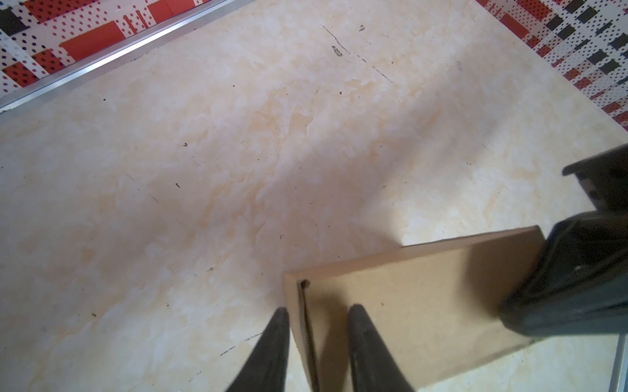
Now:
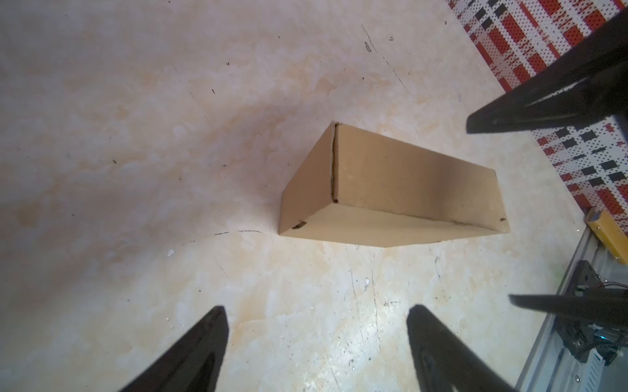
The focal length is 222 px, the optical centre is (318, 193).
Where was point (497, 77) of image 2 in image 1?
[499, 17]
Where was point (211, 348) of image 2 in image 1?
on the gripper
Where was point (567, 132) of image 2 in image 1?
[604, 56]
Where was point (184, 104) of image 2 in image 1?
[150, 215]
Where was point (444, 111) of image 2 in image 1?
[445, 91]
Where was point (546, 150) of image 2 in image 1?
[579, 83]
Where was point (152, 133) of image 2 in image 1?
[125, 264]
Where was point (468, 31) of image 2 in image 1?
out of view
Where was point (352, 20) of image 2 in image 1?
[311, 25]
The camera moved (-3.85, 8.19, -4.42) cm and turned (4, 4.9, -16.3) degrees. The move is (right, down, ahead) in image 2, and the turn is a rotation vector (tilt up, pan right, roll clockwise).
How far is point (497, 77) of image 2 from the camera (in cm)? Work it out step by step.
In image 1: (499, 17)
Lens distortion: small, but non-square pixels can throw off triangulation
Depth by eye ≈ 62.6 cm
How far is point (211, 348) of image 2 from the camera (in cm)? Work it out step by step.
In image 1: it moves with the camera, so can't triangulate
Depth by eye ≈ 8.2 cm
